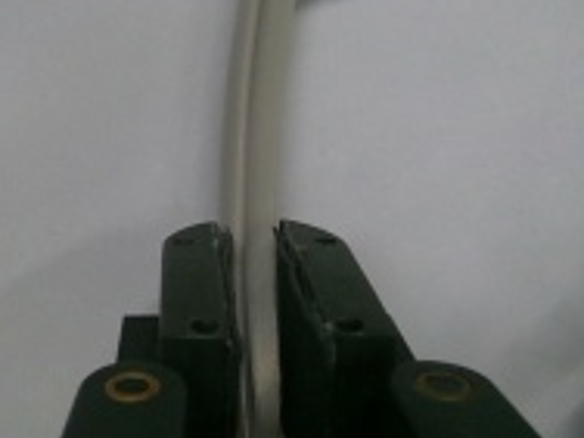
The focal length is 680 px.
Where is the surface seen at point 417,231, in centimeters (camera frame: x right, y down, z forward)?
(1.9, 0.2, 10.7)

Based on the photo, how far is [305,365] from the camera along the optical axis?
8.1cm

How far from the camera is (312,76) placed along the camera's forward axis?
0.398 feet

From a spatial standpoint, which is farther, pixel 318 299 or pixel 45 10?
pixel 45 10

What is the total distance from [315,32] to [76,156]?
4.8 cm

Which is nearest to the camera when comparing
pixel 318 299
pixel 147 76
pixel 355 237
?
pixel 318 299

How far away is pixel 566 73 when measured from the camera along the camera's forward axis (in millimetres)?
135

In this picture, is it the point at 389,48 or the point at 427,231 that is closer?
the point at 427,231

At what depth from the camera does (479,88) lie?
0.432 ft

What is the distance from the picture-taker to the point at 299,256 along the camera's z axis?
8.8 cm

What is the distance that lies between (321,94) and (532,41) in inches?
1.77

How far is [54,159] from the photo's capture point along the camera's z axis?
116mm

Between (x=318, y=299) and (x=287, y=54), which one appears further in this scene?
(x=287, y=54)

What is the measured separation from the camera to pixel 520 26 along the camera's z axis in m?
0.14

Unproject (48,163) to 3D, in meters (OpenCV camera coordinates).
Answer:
(-0.044, -0.010, 0.116)

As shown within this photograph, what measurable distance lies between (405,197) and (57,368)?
62 millimetres

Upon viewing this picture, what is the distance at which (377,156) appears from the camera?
0.374 ft

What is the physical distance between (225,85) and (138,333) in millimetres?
55

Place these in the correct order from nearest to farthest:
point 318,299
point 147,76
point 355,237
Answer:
point 318,299, point 355,237, point 147,76

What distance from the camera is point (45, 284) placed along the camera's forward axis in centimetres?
10.9

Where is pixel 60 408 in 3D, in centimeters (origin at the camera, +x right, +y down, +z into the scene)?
(-3.7, 3.0, 10.3)

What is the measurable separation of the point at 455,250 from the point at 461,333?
0.01 metres

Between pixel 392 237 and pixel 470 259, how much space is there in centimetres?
1.9
